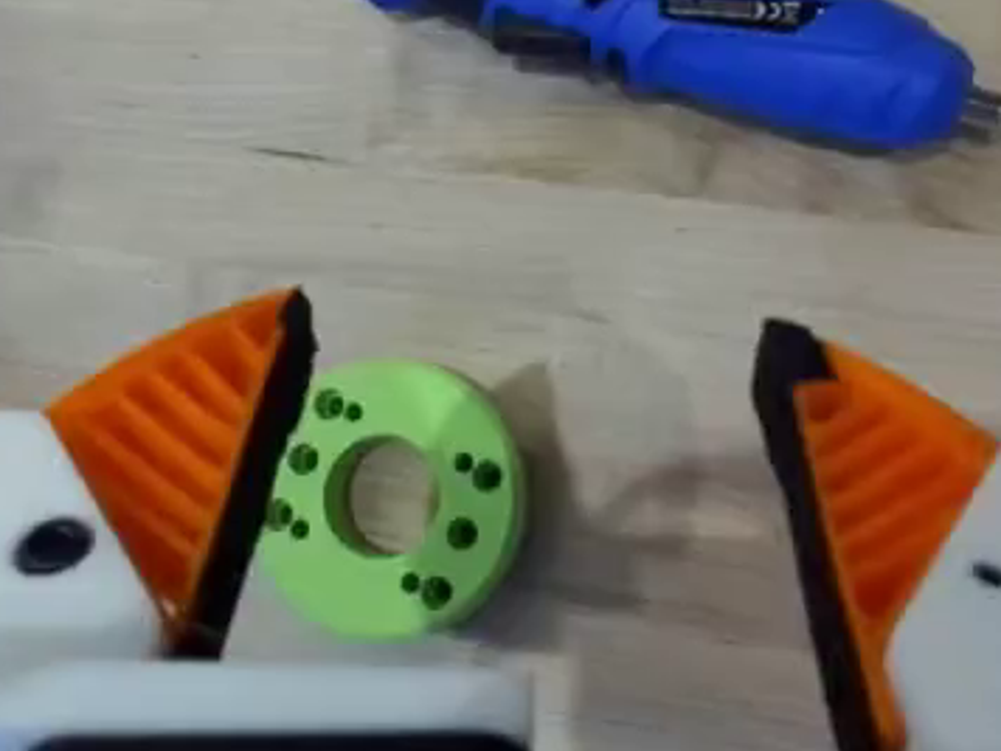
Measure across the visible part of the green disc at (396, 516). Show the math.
True size ≈ 8.5 cm
Edges: (361, 638), (438, 370)
Apparent size = √((438 − 361)² + (638 − 370)²) = 279 px
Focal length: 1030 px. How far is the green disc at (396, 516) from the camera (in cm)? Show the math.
Depth = focal length × true size ÷ apparent size = 1030 × 8.5 ÷ 279 = 31.4 cm
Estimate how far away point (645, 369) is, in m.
0.336
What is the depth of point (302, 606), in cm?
31.9
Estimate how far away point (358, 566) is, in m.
0.318
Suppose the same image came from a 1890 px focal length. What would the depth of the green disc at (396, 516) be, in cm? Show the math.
Depth = focal length × true size ÷ apparent size = 1890 × 8.5 ÷ 279 = 57.6 cm
